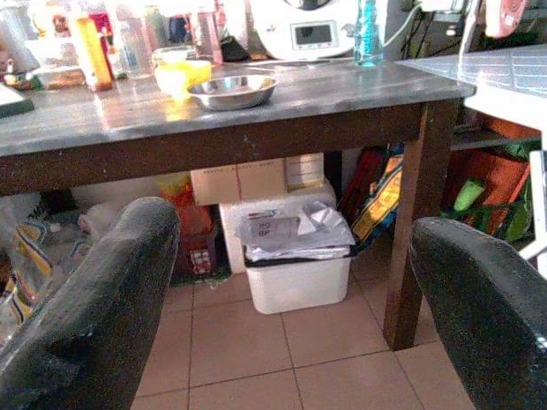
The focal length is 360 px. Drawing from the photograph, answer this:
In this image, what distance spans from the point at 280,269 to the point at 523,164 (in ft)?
2.569

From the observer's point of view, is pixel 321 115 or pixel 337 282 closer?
pixel 321 115

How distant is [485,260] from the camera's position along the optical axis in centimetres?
7.4

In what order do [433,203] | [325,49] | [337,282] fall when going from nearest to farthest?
[433,203] < [325,49] < [337,282]

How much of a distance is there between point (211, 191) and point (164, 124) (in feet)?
1.981

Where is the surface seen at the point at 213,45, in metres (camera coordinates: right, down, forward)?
(-0.169, -0.455, 1.016)

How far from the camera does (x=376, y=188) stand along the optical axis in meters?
1.064

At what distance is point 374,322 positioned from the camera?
1.084 meters

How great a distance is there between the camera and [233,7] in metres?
1.047

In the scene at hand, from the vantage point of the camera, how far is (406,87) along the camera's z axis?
24.22 inches

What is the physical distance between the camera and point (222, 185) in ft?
3.762

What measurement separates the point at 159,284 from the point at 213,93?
23.45 inches

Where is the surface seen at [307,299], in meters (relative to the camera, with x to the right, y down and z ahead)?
(0.107, 0.297, 1.130)

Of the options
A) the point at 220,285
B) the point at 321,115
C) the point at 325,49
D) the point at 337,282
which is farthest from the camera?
the point at 220,285

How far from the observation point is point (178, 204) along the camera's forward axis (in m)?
1.195

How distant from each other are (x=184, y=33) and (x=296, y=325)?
94.5 cm

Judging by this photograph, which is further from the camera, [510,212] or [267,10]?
[510,212]

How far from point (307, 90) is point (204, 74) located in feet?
0.639

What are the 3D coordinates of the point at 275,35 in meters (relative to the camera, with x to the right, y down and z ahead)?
(0.006, -0.439, 0.924)

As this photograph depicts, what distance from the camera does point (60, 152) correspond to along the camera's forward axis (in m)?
0.560

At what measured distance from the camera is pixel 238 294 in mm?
1234

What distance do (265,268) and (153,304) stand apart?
0.955 metres
